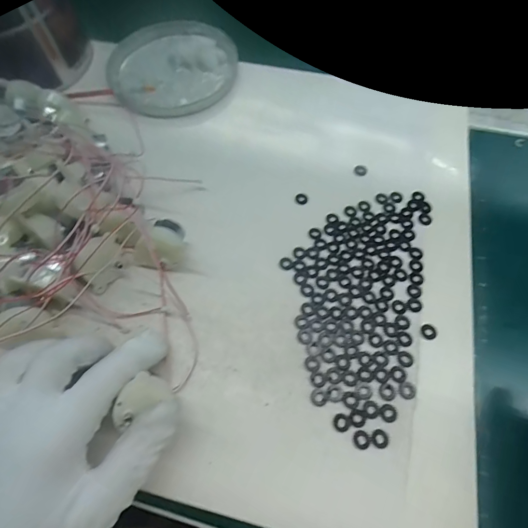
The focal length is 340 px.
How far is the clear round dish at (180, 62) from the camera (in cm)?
35.6
